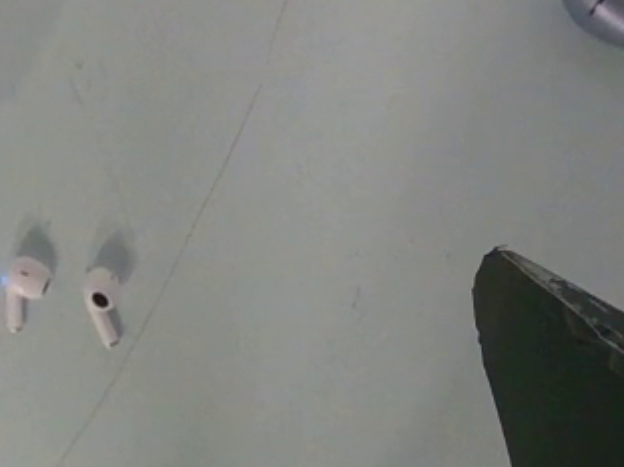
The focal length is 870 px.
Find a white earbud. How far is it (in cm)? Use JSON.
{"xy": [99, 279], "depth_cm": 33.8}
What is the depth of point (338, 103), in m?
0.323
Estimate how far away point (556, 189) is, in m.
0.307
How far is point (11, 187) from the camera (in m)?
0.352
